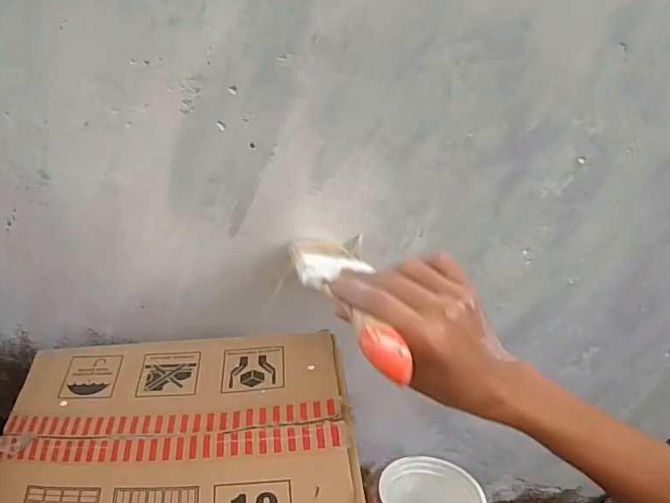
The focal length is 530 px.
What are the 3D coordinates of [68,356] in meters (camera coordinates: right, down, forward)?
(-0.239, 0.085, 0.424)

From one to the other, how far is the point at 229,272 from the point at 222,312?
0.043 m

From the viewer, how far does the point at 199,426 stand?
0.356 meters

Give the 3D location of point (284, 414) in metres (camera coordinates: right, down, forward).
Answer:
(-0.037, 0.114, 0.363)

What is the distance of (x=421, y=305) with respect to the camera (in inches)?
12.68

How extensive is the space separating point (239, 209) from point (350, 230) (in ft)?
0.322

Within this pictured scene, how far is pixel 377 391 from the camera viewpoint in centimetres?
61.6

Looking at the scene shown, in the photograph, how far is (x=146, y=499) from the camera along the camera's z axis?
0.300m

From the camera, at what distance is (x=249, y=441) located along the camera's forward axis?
0.339 metres

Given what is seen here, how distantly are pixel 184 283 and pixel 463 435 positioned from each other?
41.3 centimetres

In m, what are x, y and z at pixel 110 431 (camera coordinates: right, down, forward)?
(-0.169, 0.126, 0.352)

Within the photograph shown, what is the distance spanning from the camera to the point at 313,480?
313mm

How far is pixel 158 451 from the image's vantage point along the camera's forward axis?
33.5 cm

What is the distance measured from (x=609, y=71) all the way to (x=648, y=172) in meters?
0.116

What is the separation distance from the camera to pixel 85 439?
0.344 meters

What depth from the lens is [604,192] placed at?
17.96 inches
